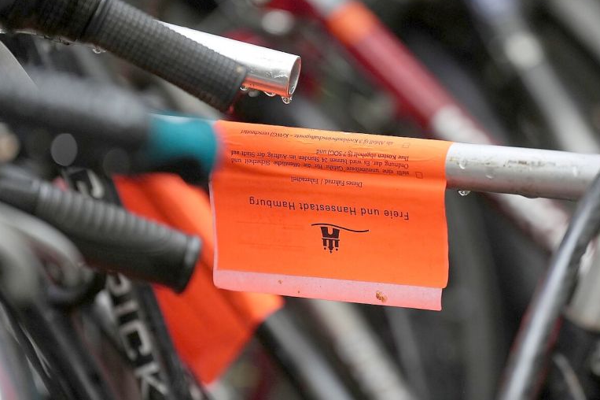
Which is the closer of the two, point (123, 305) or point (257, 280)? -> When point (123, 305) and point (257, 280) are compared by distance to the camera, the closer is point (257, 280).
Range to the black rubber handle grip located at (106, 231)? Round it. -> The camera sees the black rubber handle grip located at (106, 231) at a depth of 0.61 m.
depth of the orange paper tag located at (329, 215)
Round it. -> Measured from the camera, the orange paper tag located at (329, 215) is 0.61 m away.
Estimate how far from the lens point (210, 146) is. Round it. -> The camera is separated from point (210, 146) by 0.60 m.
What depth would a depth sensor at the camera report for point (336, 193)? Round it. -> Along the camera's viewing axis, point (336, 193) is 0.61 m out.
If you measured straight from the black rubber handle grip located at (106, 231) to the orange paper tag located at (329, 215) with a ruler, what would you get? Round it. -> The distance of the black rubber handle grip located at (106, 231) from the orange paper tag located at (329, 215) is about 0.11 m.
